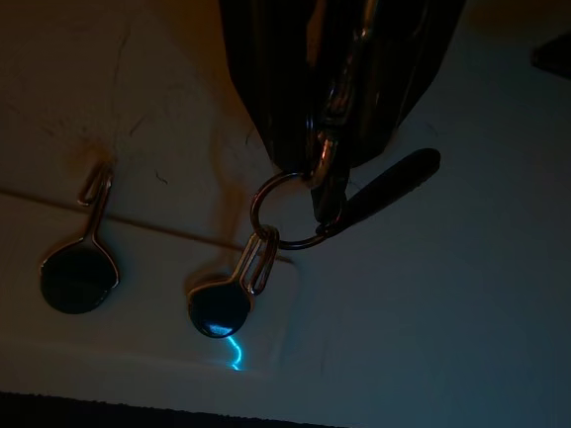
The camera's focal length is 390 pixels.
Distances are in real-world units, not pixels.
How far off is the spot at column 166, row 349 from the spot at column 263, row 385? ~0.044m
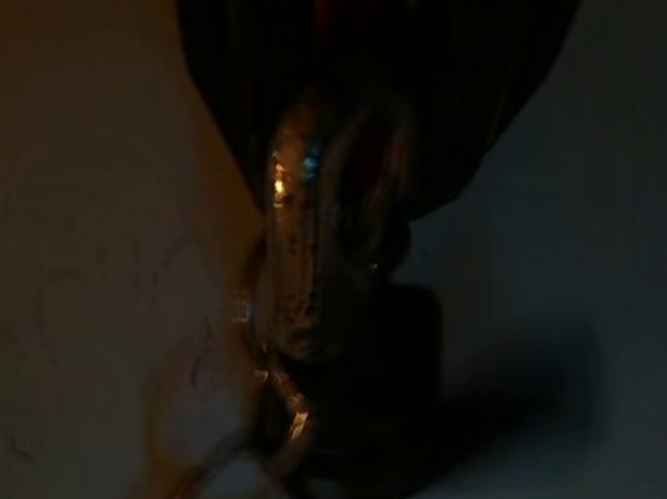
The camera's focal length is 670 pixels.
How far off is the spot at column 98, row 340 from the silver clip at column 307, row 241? ~0.058m
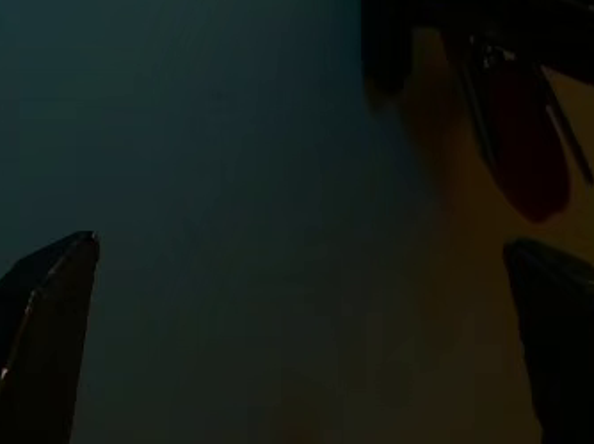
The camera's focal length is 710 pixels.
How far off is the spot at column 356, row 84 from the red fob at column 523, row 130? ~0.048m
